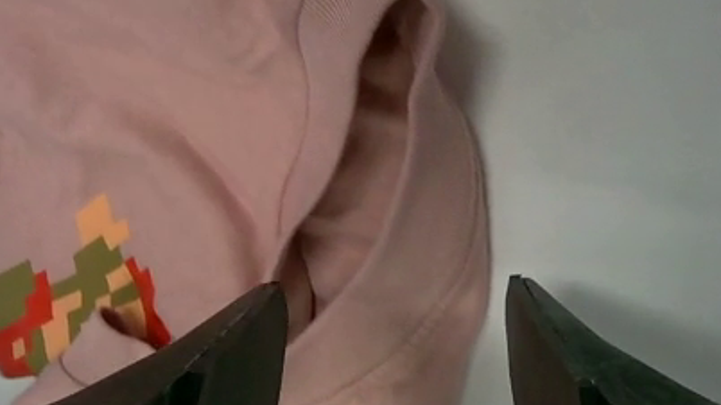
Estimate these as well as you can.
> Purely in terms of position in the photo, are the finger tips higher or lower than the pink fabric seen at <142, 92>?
lower
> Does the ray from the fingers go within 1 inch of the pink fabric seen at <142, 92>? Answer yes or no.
no
